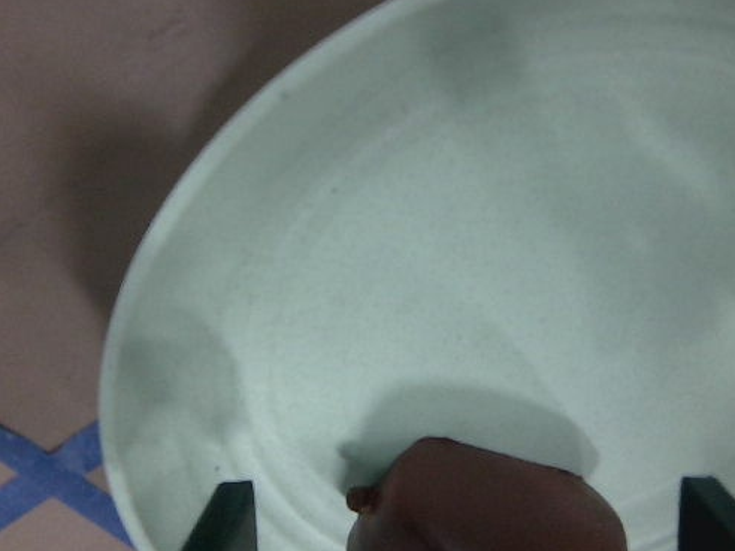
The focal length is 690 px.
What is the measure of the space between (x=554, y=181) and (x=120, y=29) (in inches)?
3.35

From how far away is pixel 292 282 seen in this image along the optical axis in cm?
14.3

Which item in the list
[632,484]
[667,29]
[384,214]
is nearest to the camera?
[667,29]

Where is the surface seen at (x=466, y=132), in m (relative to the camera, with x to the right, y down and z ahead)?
(0.019, -0.027, 0.129)

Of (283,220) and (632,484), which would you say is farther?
(632,484)

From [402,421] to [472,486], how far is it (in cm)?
2.2

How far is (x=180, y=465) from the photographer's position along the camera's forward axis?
15.2 cm

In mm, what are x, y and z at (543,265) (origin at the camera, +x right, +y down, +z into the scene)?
(38, -2, 147)

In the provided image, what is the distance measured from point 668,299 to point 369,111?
8.4cm

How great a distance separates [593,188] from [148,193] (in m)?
0.088

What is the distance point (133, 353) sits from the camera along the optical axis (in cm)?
12.5

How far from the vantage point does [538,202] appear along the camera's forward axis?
0.139 metres

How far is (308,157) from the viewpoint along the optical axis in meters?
0.124

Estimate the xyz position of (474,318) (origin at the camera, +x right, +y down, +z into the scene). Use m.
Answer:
(0.024, 0.010, 0.153)

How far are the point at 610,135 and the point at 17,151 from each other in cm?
11.1

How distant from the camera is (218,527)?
0.423 feet

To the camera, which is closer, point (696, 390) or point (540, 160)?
point (540, 160)

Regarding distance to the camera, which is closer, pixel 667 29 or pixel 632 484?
pixel 667 29

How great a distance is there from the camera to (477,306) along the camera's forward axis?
152 millimetres

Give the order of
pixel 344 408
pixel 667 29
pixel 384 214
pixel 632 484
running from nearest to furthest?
pixel 667 29 → pixel 384 214 → pixel 344 408 → pixel 632 484

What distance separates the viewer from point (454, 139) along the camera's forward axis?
13.0 centimetres

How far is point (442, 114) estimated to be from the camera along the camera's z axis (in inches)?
4.96

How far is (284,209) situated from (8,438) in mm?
88
